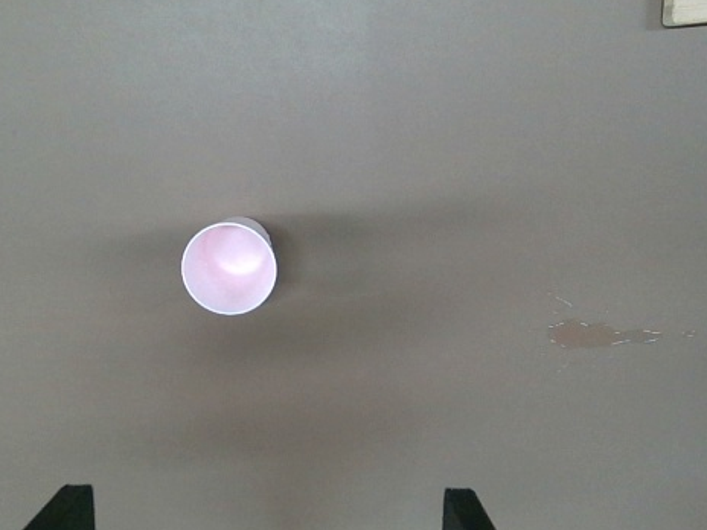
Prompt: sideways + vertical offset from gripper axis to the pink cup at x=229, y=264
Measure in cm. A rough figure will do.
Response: left 6 / up 4

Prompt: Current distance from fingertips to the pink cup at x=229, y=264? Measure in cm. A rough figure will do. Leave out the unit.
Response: 40

